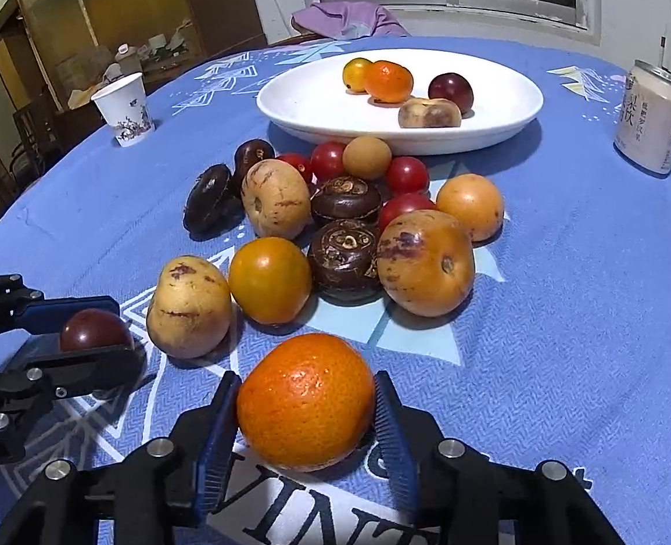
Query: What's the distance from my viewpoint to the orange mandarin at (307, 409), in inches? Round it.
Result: 4 in.
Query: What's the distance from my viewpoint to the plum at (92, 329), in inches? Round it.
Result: 5 in.
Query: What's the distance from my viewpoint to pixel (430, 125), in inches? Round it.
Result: 9 in.
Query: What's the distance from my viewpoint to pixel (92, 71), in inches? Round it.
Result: 54 in.
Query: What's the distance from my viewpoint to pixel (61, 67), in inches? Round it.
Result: 50 in.
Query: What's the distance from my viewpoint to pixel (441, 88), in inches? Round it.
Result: 10 in.
